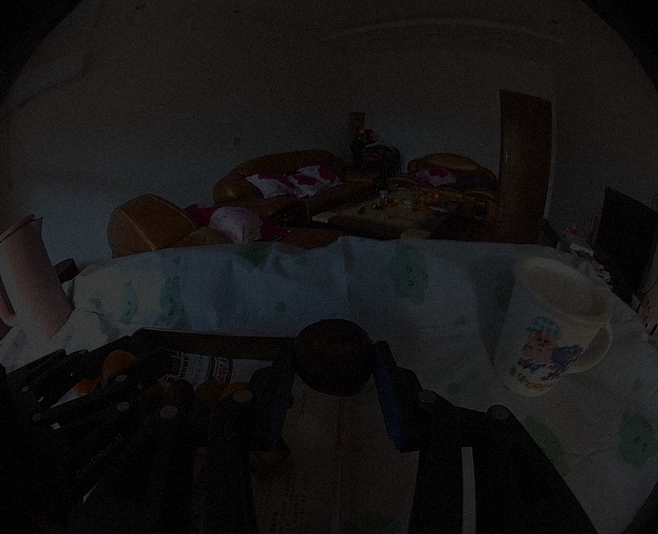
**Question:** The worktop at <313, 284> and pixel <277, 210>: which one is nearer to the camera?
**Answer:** the worktop at <313, 284>

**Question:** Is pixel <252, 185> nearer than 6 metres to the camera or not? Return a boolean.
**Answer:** true

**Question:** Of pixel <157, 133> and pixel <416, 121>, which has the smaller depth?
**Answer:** pixel <157, 133>

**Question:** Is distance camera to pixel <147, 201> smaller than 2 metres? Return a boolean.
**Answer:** true

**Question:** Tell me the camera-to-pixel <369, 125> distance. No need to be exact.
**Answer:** 3.8 metres

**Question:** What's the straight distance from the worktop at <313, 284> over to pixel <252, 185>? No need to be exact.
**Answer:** 2.4 metres

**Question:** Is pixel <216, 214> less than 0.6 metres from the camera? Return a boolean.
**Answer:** false

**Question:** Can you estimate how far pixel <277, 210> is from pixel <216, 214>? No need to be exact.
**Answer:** 0.7 metres

